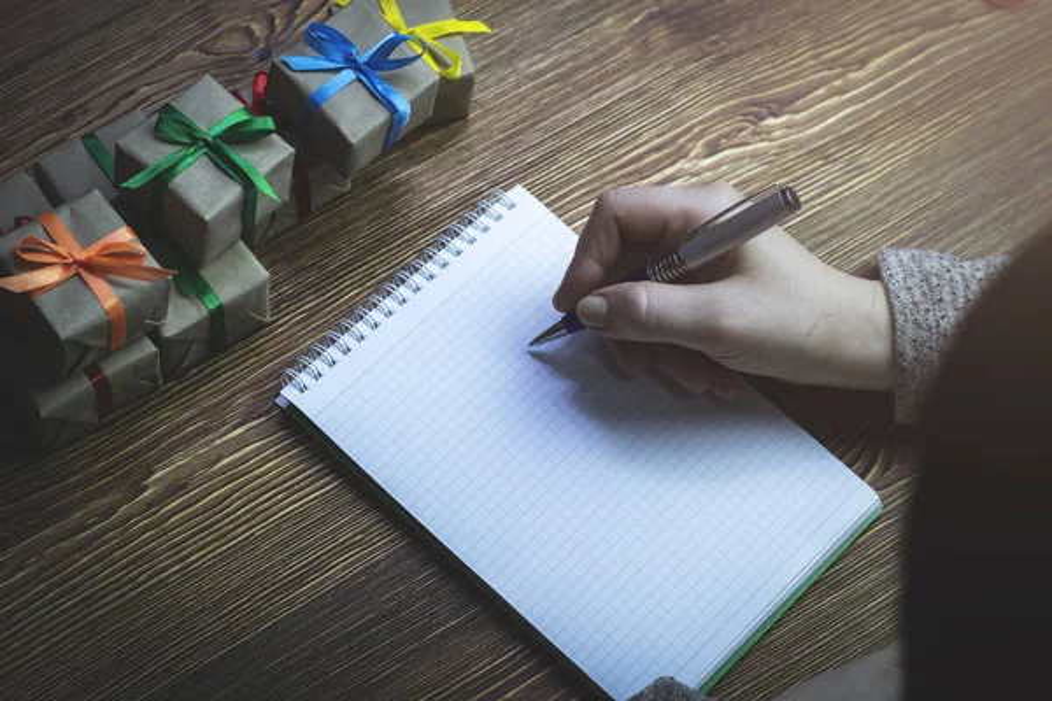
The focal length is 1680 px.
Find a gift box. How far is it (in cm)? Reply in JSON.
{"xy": [206, 170], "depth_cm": 75.3}
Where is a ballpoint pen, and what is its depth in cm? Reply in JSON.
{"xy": [702, 247], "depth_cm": 75.7}
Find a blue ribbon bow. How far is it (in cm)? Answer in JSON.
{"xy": [355, 70], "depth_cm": 78.9}
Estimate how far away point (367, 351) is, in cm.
79.3
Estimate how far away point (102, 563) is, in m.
0.756
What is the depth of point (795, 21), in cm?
90.5
